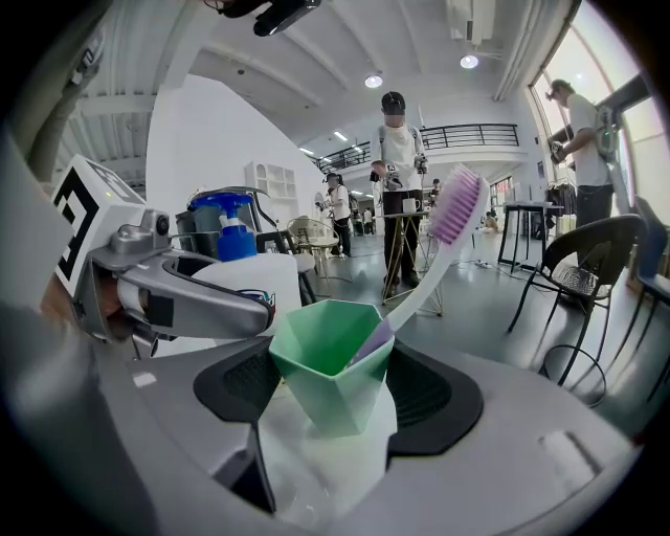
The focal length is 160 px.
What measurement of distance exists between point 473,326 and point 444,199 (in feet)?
3.618

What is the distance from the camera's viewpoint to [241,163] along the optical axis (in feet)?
7.106

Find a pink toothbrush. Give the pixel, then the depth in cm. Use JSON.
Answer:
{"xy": [445, 225], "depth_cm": 5.3}

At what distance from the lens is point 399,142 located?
1060 mm

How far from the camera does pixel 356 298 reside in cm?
128.9

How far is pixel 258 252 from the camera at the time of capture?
0.697 m

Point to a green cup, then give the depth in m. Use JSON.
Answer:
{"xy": [329, 360], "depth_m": 0.108}

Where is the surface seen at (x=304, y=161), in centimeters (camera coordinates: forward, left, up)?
(342.4, 75.8, 245.3)

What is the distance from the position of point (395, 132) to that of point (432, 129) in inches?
189.51

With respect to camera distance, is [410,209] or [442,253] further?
[410,209]

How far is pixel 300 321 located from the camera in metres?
0.102

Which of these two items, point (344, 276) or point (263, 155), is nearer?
point (344, 276)

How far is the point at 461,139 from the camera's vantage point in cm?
334.7

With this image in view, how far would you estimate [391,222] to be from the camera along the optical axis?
1.276m

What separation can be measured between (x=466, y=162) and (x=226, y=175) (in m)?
5.945

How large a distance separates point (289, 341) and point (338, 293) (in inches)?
53.16

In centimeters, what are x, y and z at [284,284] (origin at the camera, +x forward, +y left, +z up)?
(12.7, 4.3, -1.8)

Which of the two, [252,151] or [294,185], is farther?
[294,185]

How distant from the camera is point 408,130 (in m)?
1.057
